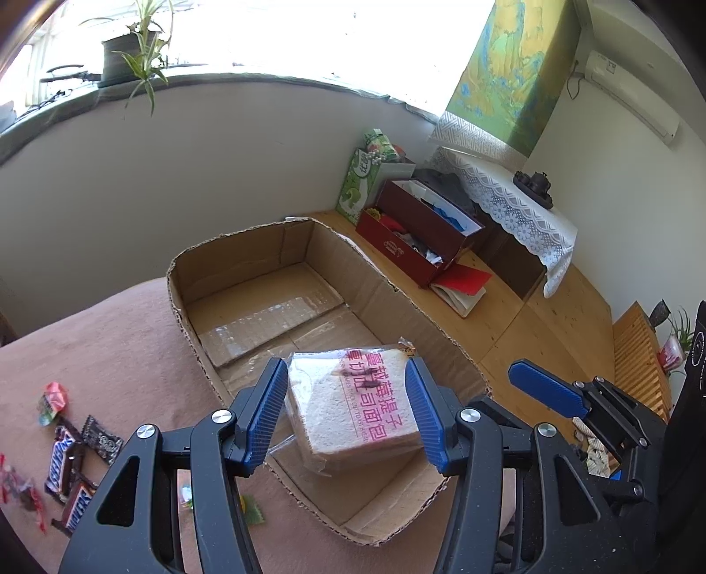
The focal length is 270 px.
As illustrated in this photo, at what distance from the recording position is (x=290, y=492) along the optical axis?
111 mm

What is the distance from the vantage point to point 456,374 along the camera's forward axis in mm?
224

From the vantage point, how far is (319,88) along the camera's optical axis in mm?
550

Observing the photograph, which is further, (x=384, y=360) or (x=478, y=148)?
(x=478, y=148)

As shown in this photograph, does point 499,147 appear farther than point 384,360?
Yes

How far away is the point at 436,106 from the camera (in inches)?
32.08

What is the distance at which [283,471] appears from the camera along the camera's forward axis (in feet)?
0.532

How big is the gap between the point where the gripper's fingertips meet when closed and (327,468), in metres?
0.083

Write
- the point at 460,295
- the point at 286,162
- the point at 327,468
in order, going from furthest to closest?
1. the point at 460,295
2. the point at 286,162
3. the point at 327,468

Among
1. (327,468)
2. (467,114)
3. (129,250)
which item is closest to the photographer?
(327,468)

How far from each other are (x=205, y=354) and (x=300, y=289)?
125 mm

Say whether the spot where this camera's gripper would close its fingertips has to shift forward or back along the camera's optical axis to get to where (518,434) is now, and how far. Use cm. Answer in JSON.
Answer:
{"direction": "back", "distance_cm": 6.5}

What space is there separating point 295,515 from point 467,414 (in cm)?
15.9

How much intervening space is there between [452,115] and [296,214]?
729mm

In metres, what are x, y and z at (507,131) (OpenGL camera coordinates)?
(0.920, 0.932, -1.165)

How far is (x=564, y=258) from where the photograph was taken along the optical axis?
0.736 m

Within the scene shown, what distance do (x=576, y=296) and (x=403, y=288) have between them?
132.2cm

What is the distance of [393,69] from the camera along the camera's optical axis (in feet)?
4.372

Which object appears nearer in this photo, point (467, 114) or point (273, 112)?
point (273, 112)

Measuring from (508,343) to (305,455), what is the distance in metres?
0.781

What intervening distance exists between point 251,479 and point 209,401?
0.072 meters

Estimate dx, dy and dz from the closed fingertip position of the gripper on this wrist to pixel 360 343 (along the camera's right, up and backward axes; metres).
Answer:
(0.012, -0.016, -0.137)

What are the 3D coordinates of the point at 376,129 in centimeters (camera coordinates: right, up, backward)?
(8.9, 51.1, -73.6)

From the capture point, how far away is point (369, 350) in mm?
213

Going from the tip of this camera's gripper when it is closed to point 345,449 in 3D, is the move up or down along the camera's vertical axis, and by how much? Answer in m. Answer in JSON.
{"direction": "down", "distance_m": 0.067}

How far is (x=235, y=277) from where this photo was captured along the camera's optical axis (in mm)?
264

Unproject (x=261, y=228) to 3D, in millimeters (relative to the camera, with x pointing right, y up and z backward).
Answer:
(-85, 63, -252)
